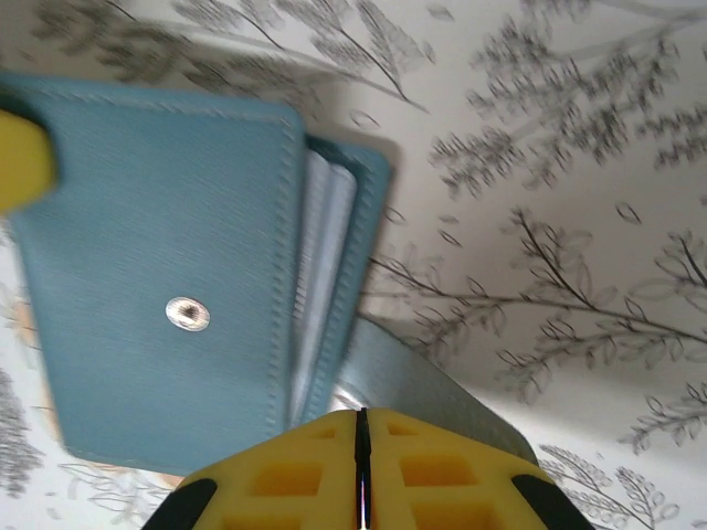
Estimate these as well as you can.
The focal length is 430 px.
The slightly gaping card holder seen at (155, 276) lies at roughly 10.5 centimetres from the camera.
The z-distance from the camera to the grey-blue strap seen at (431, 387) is 10.4 centimetres.
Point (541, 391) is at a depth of 10.5 centimetres.
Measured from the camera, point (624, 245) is 9.3 centimetres away.
